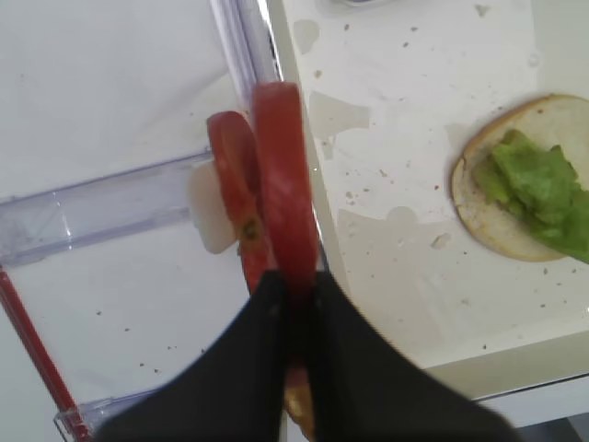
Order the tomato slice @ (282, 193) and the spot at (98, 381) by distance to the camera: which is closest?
The tomato slice @ (282, 193).

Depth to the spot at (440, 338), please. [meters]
0.280 meters.

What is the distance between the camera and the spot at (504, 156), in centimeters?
20.9 centimeters.

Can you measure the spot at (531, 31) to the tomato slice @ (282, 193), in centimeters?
18.4 centimeters.

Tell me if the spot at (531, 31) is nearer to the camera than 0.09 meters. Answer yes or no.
No.

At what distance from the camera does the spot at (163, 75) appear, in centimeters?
22.5 centimeters.

